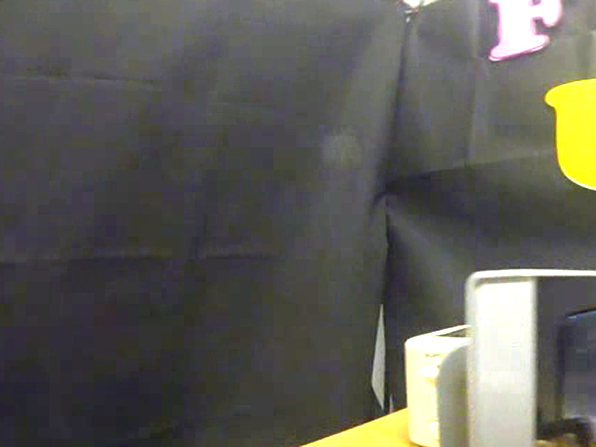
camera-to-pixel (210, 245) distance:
0.90 m
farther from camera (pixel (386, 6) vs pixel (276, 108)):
pixel (386, 6)
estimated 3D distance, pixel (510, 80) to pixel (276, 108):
0.54 m
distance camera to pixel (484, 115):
1.01 m
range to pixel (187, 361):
0.83 m
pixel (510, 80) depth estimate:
0.98 m
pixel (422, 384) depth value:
0.52 m
